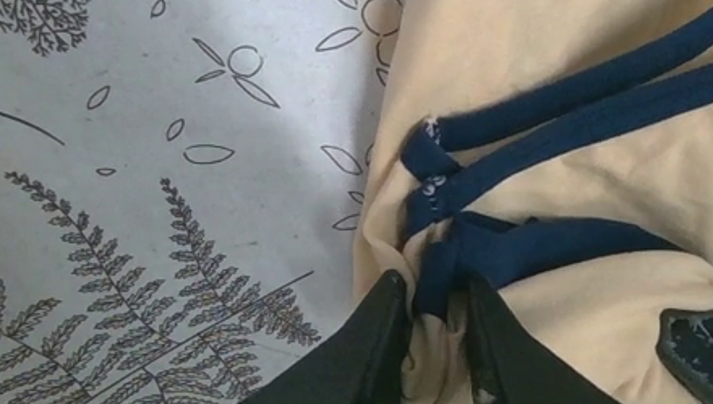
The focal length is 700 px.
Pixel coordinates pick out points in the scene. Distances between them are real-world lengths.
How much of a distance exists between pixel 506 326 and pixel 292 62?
0.075 metres

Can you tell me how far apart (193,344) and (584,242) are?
0.090m

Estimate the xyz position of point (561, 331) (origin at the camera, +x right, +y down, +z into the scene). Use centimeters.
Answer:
(4.4, 2.8, 14.6)

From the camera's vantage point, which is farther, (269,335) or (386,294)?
(269,335)

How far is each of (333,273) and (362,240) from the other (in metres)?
0.011

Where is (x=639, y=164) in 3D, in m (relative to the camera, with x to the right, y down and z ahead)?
(0.067, -0.009, 0.157)

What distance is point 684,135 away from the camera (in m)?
0.157

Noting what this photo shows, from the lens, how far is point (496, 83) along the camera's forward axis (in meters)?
0.152

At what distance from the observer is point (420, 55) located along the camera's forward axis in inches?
5.86

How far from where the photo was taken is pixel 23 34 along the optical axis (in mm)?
141

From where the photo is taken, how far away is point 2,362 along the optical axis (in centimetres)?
15.0

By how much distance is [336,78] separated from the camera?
0.154 metres

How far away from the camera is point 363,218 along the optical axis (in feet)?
0.510

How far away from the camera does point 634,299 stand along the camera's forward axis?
0.489 ft

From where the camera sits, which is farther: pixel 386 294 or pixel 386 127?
pixel 386 127

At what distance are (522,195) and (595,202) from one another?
0.019 metres

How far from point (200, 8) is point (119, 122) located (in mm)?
28

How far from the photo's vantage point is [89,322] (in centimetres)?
15.2

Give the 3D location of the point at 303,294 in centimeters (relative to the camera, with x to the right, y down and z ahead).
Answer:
(-1.1, 2.1, 16.0)
